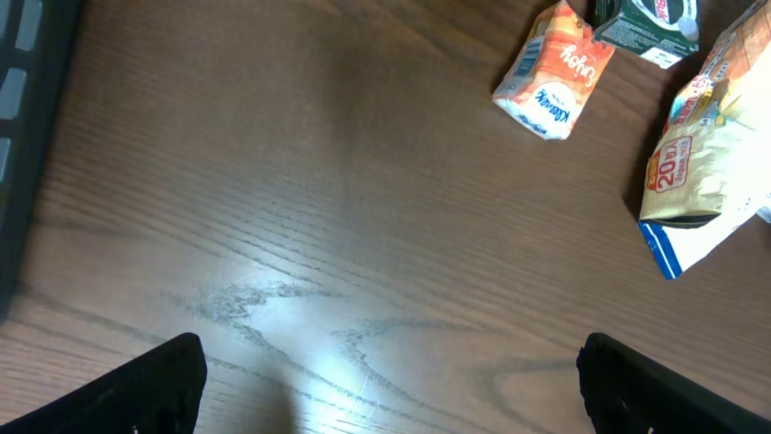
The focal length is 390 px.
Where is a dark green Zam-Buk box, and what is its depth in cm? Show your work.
Location: (648, 28)
Edge pixels: (595, 34), (698, 34)
Span in the image = 698 − 595 = 103 px
Real span ≈ 6.2 cm
Depth = focal length × real span / span in the image = 390 × 6.2 / 103 = 23.5 cm
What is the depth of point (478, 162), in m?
0.283
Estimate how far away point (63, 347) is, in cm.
26.9
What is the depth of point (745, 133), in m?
0.240
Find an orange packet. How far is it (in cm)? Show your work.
Location: (542, 94)
Edge pixels: (522, 51), (592, 91)
Span in the image = √((592 − 522)² + (91 − 51)²) = 81 px
Real span ≈ 5.2 cm
Depth = focal length × real span / span in the image = 390 × 5.2 / 81 = 25.0 cm
